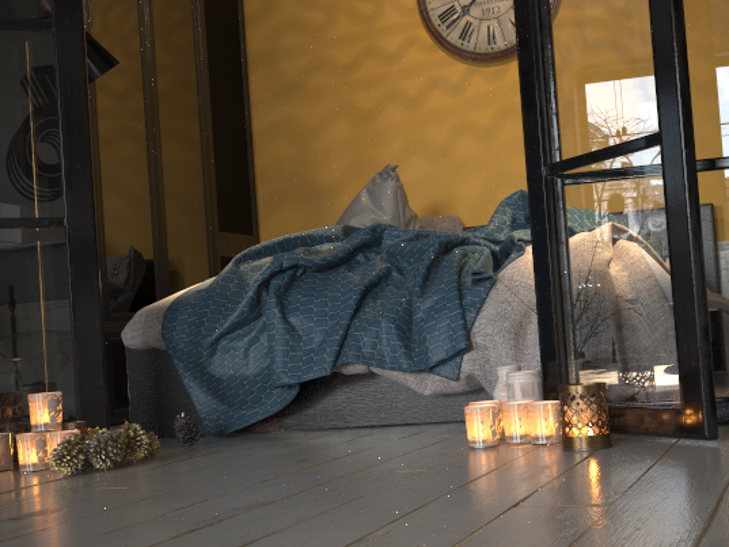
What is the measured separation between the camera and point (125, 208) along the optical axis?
510 centimetres

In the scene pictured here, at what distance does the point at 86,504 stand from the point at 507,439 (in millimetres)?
963

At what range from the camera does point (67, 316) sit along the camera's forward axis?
11.3ft

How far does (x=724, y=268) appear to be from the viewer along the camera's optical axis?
2.85 m

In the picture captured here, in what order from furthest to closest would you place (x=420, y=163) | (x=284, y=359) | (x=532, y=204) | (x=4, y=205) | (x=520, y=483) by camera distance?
1. (x=420, y=163)
2. (x=284, y=359)
3. (x=4, y=205)
4. (x=532, y=204)
5. (x=520, y=483)

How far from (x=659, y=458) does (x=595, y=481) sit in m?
0.31

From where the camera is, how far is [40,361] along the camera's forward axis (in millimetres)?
3400

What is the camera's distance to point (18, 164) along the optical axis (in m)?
3.42

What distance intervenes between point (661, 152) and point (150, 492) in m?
1.27

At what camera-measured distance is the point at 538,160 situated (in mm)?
2992

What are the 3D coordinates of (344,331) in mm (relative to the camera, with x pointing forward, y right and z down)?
(3618, -58, 175)

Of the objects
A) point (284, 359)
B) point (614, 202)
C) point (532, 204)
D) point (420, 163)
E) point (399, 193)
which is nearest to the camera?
point (614, 202)

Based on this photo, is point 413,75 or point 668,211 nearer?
point 668,211

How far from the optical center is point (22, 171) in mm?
3421

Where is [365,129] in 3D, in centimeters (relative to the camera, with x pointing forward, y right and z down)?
(606, 1, -72)

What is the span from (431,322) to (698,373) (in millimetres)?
1158

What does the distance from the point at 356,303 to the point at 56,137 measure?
0.98 metres

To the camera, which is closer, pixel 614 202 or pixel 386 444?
pixel 614 202

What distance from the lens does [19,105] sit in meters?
3.43

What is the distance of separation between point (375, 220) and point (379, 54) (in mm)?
1343

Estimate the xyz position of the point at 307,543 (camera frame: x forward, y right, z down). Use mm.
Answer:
(1665, -77, 371)

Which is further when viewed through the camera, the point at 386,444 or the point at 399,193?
the point at 399,193

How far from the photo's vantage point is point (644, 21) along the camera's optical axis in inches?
102
